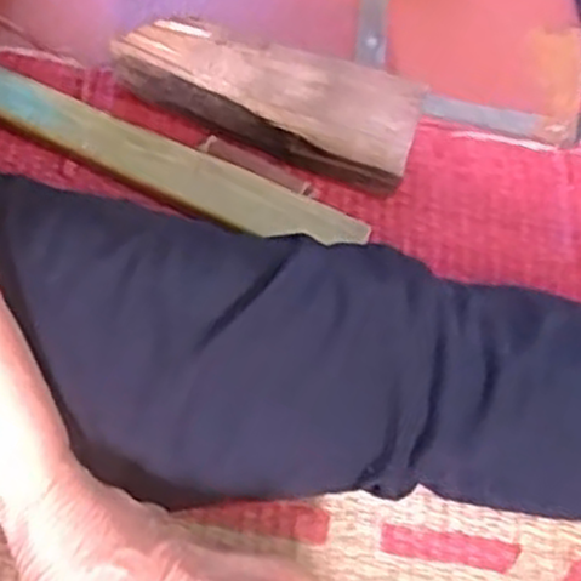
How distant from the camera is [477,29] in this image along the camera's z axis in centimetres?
68.5

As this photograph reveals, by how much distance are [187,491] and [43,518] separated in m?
0.083

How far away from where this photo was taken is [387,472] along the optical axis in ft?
1.523

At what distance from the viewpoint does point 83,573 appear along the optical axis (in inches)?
15.95

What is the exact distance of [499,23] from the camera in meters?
0.682

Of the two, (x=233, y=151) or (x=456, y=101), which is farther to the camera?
(x=456, y=101)

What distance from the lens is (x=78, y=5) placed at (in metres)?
0.613

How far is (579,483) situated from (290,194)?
21.5cm

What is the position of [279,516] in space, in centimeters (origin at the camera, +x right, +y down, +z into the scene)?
(-0.9, 12.1, 53.4)

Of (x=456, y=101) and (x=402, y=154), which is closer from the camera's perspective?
(x=402, y=154)

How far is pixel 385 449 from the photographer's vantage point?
18.15 inches

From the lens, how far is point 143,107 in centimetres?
59.5

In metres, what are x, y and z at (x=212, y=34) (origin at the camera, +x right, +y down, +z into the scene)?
(-0.047, -0.160, 0.550)

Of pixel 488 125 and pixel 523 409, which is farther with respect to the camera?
pixel 488 125

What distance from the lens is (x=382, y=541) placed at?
21.06 inches

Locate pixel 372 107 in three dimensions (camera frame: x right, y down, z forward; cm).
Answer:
(5.1, -11.4, 56.3)

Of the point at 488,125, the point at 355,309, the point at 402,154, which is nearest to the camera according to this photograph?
the point at 355,309

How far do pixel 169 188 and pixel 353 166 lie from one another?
117 millimetres

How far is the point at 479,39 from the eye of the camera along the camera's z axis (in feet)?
2.240

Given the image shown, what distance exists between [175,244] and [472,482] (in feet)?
0.620

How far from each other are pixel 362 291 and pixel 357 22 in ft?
0.943

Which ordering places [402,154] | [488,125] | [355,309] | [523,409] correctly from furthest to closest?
[488,125] > [402,154] > [523,409] > [355,309]

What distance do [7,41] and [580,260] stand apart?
1.327 feet
